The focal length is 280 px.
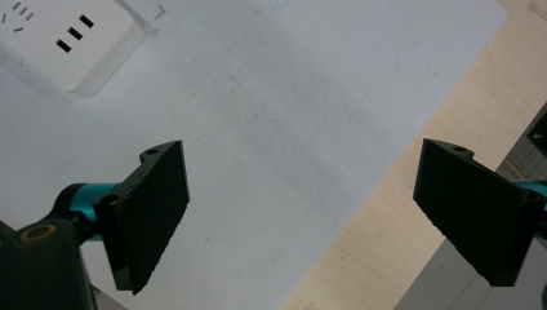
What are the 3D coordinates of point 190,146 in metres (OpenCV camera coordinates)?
(-0.081, -0.008, 0.275)

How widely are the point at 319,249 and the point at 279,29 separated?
230 mm

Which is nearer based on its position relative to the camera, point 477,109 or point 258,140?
point 258,140

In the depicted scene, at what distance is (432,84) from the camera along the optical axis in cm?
30.4

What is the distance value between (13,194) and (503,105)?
0.524m

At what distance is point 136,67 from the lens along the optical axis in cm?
26.7

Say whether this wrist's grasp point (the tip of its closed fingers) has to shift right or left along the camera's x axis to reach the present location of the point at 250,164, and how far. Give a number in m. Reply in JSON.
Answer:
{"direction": "left", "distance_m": 0.031}

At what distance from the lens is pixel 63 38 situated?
233mm

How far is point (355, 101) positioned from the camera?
294 millimetres

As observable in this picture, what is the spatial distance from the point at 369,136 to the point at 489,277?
23.3 centimetres

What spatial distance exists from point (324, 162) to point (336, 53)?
11.3 centimetres

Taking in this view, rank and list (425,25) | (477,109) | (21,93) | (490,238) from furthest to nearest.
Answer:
(477,109) → (425,25) → (21,93) → (490,238)

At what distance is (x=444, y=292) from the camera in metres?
1.008

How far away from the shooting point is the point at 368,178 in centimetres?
29.7

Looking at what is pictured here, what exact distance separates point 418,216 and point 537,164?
3.566 feet

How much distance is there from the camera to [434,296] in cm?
100.5

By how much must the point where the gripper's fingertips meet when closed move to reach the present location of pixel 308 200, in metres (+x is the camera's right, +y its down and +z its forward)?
(0.028, 0.041, 0.177)

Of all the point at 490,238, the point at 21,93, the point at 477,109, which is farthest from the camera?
the point at 477,109

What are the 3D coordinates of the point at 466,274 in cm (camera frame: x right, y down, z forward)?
(70.5, 43.7, 101.5)

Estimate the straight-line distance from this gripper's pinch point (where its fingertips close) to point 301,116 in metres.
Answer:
0.182

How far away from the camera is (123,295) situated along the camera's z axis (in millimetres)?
269

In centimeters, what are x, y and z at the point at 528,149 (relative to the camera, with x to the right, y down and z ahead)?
(94.3, -2.0, 102.9)

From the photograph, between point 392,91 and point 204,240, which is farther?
point 392,91

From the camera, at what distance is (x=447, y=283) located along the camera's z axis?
3.309ft

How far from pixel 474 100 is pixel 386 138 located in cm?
12.4

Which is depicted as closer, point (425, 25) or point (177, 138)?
point (177, 138)

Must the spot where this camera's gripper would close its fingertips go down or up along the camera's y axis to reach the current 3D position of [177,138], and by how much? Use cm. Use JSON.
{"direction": "up", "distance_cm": 2.2}
